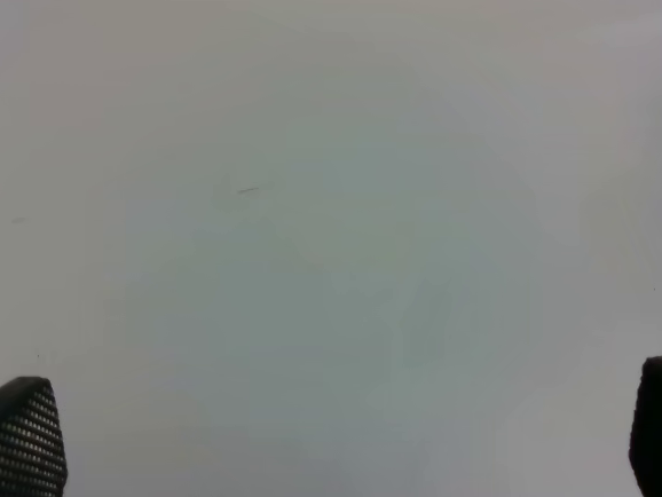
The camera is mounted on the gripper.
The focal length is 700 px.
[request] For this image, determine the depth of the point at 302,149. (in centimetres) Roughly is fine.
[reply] Roughly 47 centimetres from the viewpoint.
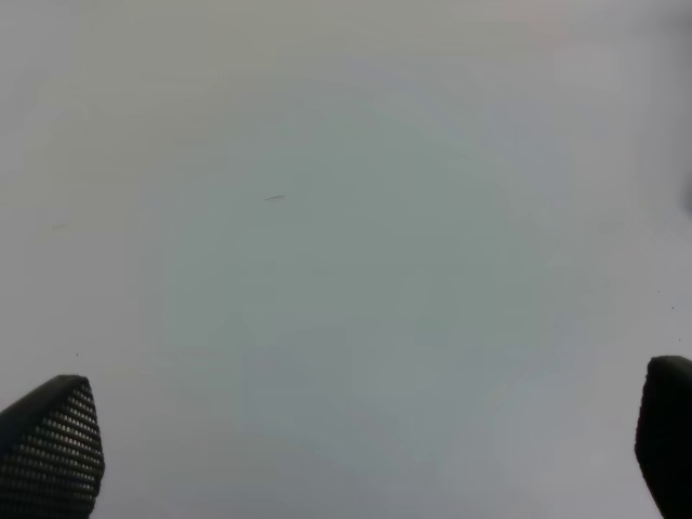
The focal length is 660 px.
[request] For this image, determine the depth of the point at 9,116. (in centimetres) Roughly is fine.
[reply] Roughly 49 centimetres from the viewpoint.
